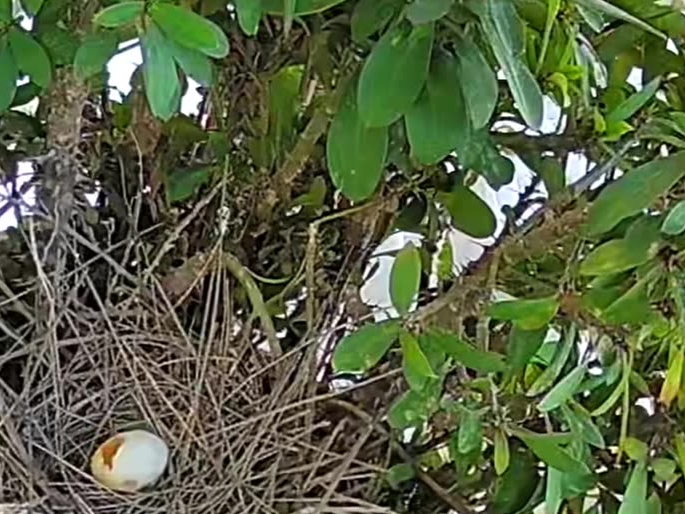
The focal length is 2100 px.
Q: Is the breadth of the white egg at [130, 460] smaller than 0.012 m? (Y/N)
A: N
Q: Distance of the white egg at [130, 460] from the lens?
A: Estimated at 79.8 cm.
